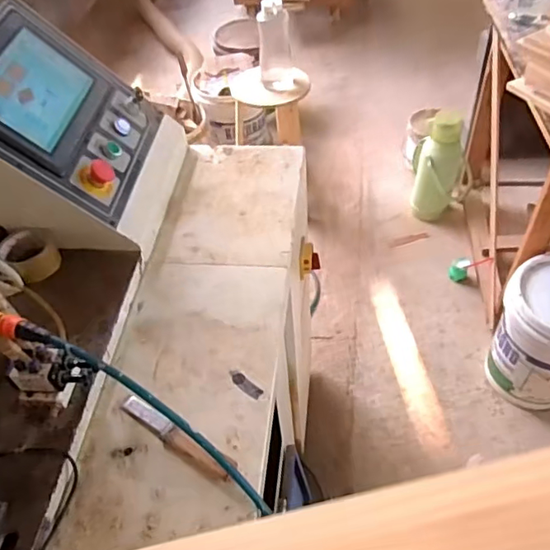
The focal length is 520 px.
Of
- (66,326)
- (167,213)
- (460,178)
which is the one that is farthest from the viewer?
(460,178)

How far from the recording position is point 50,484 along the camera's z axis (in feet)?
2.026

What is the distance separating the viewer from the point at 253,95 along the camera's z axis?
187.9 centimetres

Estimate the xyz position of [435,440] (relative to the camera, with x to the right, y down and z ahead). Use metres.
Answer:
(0.455, 0.472, 1.409)

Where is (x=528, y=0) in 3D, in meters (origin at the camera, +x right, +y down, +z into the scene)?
(0.686, -0.729, 1.496)

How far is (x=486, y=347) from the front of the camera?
1589 mm

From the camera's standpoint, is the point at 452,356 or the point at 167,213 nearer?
the point at 167,213

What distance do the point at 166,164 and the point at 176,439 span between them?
21.53 inches

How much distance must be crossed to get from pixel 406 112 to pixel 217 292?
1.991 meters

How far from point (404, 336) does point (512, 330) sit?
39.4cm

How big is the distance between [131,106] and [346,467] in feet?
3.368

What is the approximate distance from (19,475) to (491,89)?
5.373ft

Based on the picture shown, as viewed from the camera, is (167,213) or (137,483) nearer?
(137,483)

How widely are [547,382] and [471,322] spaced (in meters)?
0.360

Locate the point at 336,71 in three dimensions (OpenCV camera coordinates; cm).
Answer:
(31.1, -99.2, 273.9)

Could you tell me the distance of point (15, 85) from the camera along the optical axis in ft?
2.774

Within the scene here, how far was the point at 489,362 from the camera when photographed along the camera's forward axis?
1534 millimetres

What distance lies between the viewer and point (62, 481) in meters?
0.624

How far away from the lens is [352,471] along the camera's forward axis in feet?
4.519

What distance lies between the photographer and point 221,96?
2082mm

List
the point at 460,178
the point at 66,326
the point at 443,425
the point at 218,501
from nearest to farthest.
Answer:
the point at 218,501
the point at 66,326
the point at 443,425
the point at 460,178

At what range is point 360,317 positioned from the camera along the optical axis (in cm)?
174.9

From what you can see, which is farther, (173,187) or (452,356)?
(452,356)
